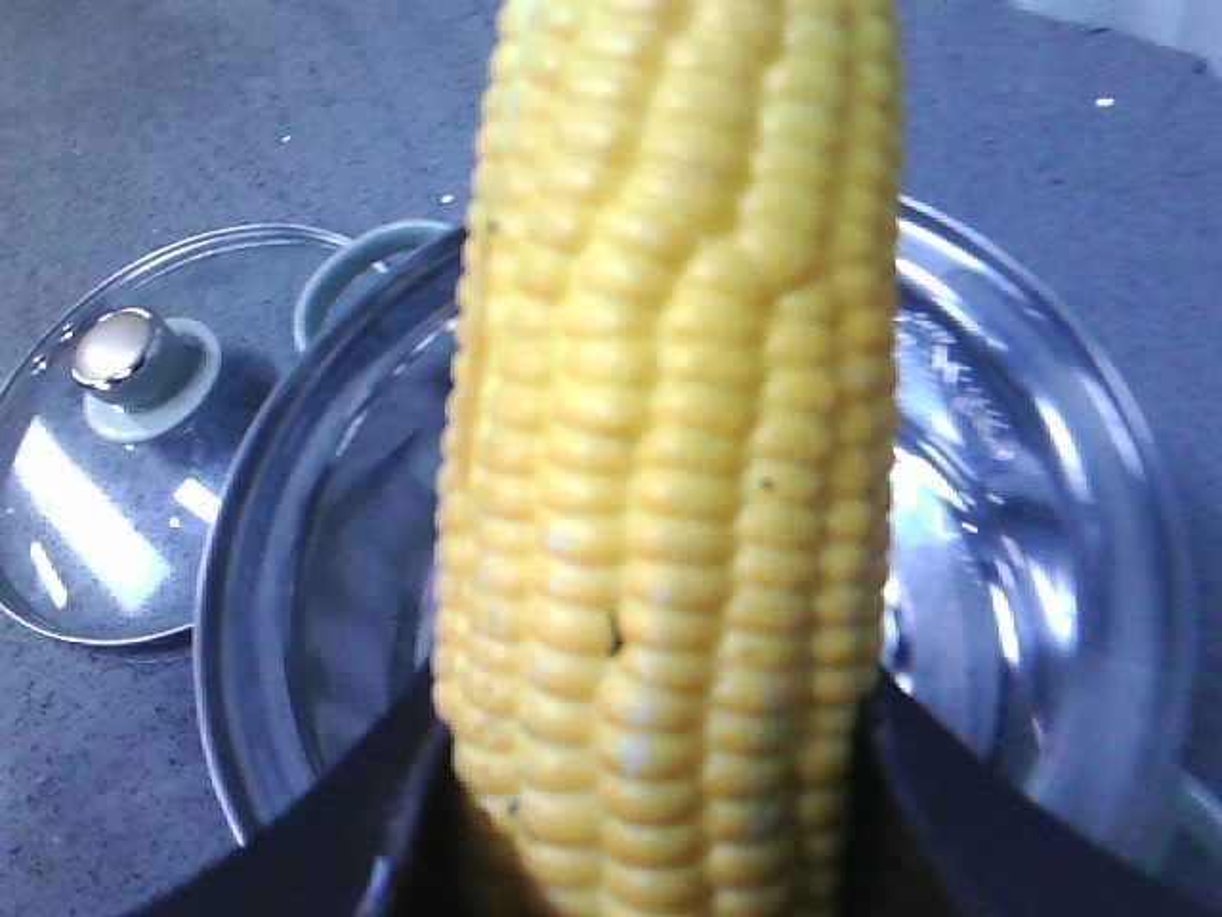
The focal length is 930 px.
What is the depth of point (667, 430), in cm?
8.0
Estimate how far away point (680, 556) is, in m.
0.079
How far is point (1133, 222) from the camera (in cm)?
40.6
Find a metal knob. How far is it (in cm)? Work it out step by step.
Pixel: (126, 356)
Edge pixels: (97, 396), (167, 326)
Apparent span = √((167 - 97)² + (396 - 326)²) = 99 px
True span ≈ 4.4 cm
Depth = focal length · true span / apparent span = 930 · 4.4 / 99 = 41.3 cm
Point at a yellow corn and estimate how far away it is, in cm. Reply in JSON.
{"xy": [669, 480], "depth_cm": 7.9}
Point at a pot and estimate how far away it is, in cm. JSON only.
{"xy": [1014, 499], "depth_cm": 22.8}
